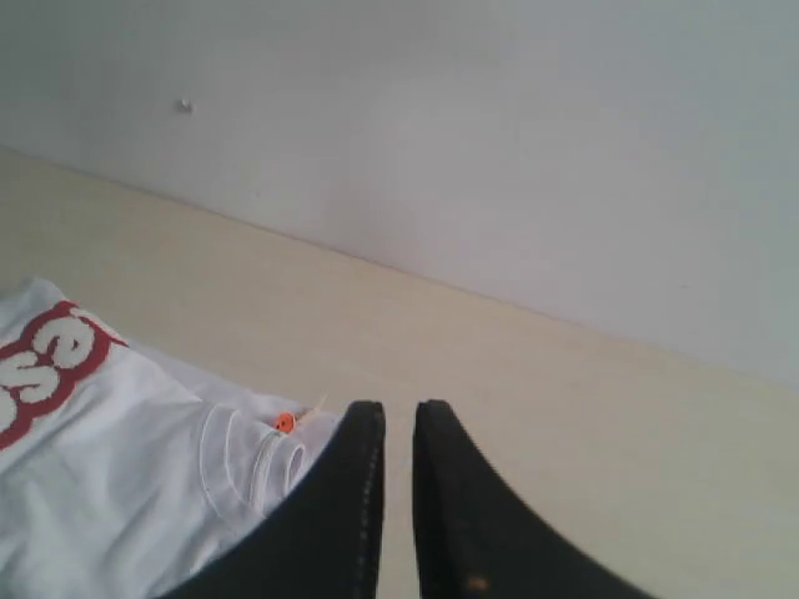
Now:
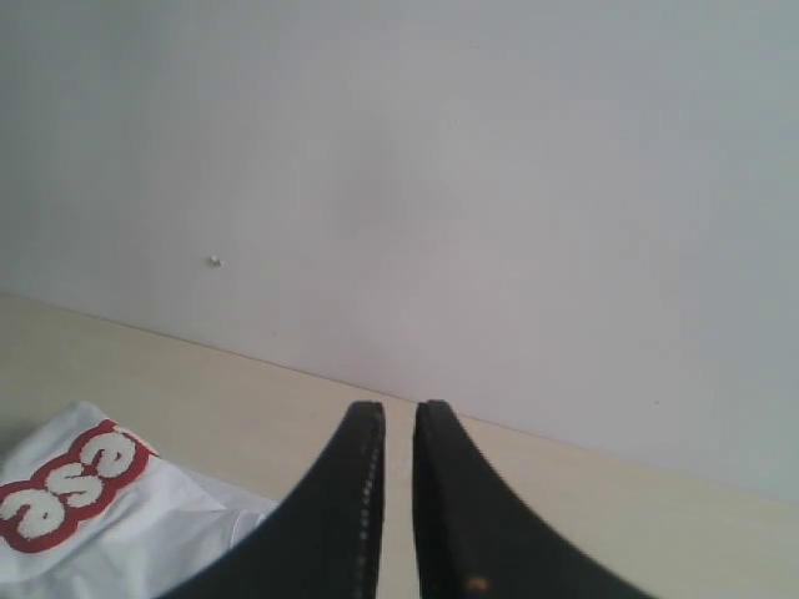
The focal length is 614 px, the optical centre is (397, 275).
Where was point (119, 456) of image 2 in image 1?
[76, 344]
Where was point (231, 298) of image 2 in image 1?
[208, 155]
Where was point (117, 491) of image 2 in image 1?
[76, 383]
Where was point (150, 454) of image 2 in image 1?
[112, 342]
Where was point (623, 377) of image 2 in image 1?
[649, 261]
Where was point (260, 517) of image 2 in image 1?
[235, 412]
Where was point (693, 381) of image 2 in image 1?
[730, 269]
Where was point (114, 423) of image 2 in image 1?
[71, 305]
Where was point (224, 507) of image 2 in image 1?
[197, 398]
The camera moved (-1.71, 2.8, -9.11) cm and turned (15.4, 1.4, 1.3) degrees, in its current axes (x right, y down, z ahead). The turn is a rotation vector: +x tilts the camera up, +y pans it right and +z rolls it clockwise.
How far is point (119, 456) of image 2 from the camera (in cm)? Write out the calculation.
Same point in image 1: (76, 344)
Lens distortion: small
Without the rotation = (76, 344) rotated by (-15.4, -1.4, -1.3) degrees = (36, 531)
Parallax in x = 36 − 119 = -83 px
Pixels from centre = 36 − 397 = -361 px
Depth = (focal length × move right − pixels from centre × move ahead) / parallax = (614 × (-1.71) − (-361) × (-9.11)) / (-83) = (-1049.94 − 3288.71) / (-83) = -4338.65 / (-83) = 52.3 cm
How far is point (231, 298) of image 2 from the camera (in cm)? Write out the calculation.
Same point in image 1: (208, 155)
Lens distortion: small
Without the rotation = (208, 155) rotated by (-15.4, -1.4, -1.3) degrees = (194, 326)
Parallax in x = 194 − 231 = -37 px
Pixels from centre = 194 − 397 = -203 px
Depth = (focal length × move right − pixels from centre × move ahead) / parallax = (614 × (-1.71) − (-203) × (-9.11)) / (-37) = (-1049.94 − 1849.33) / (-37) = -2899.27 / (-37) = 78.4 cm
